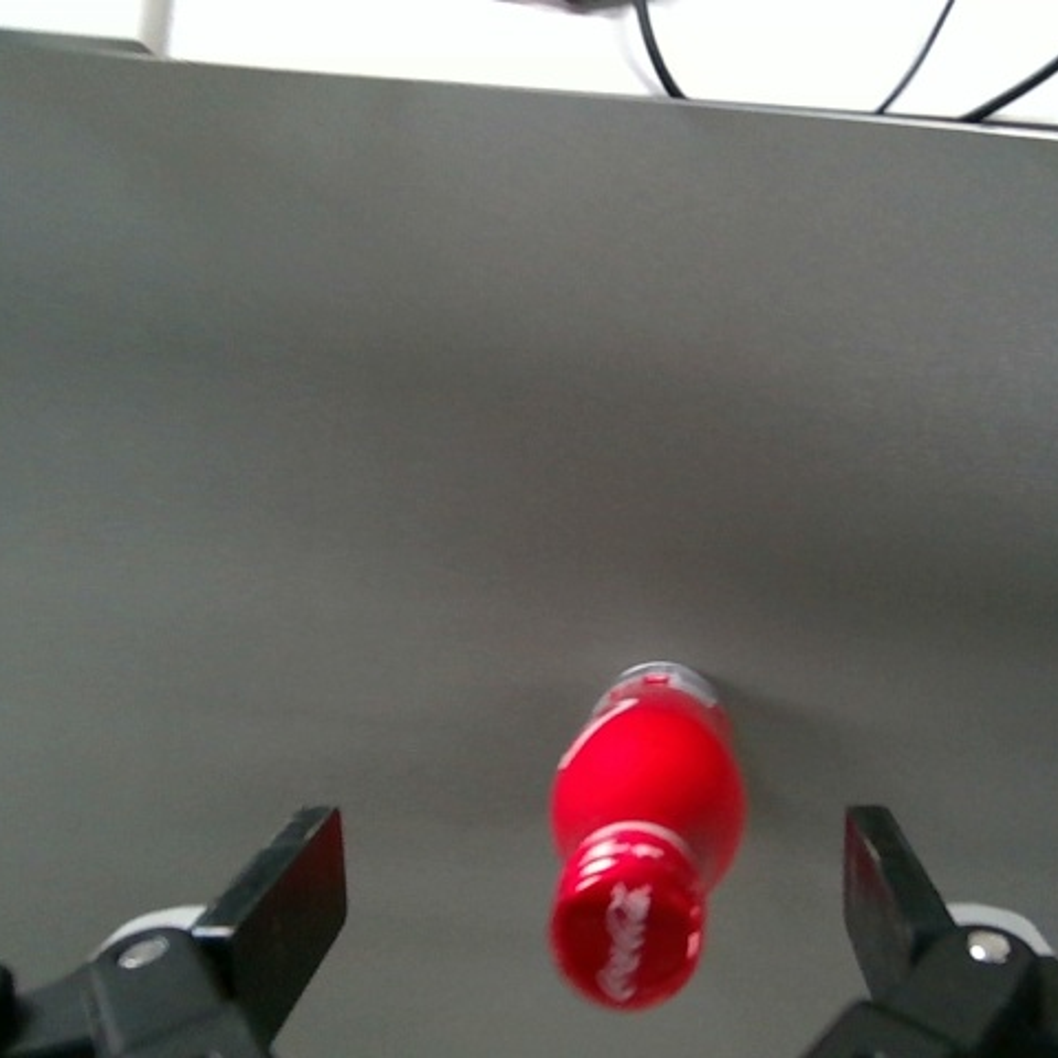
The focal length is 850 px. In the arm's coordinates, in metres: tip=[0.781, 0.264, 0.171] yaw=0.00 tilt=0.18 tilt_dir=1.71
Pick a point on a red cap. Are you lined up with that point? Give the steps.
Red cap: at (631, 902)
Going straight down, the gripper lands at: (609, 748)
Offset right in the image ~ 0.007 m
Offset up in the image ~ -0.021 m
Image right, in the arm's axes = (cos(yaw), sin(yaw)) = (cos(0.00), sin(0.00)) = (1.000, 0.000)
Image up, in the arm's axes = (-sin(yaw), cos(yaw)) = (0.000, 1.000)
Move = offset right * image right + offset up * image up = 0.007 * (1.000, 0.000) + (-0.021) * (0.000, 1.000) = (0.007, -0.021) m
New position = tip + move = (0.781, 0.264) + (0.007, -0.021) = (0.788, 0.243) m
Distance to move = sqrt(0.007**2 + (-0.021)**2) = 0.022 m
Lined up (within 0.02 m)? 0.022 >= 0.02, so no
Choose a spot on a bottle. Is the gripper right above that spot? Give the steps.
Bottle: at (644, 799)
Going straight down, the gripper lands at: (609, 748)
Offset right in the image ~ 0.010 m
Offset up in the image ~ -0.009 m
Image right, in the arm's axes = (cos(yaw), sin(yaw)) = (cos(0.00), sin(0.00)) = (1.000, 0.000)
Image up, in the arm's axes = (-sin(yaw), cos(yaw)) = (0.000, 1.000)
Move = offset right * image right + offset up * image up = 0.010 * (1.000, 0.000) + (-0.009) * (0.000, 1.000) = (0.010, -0.009) m
New position = tip + move = (0.781, 0.264) + (0.010, -0.009) = (0.791, 0.255) m
Distance to move = sqrt(0.010**2 + (-0.009)**2) = 0.013 m
Lined up (within 0.02 m)? 0.013 < 0.02, so yes
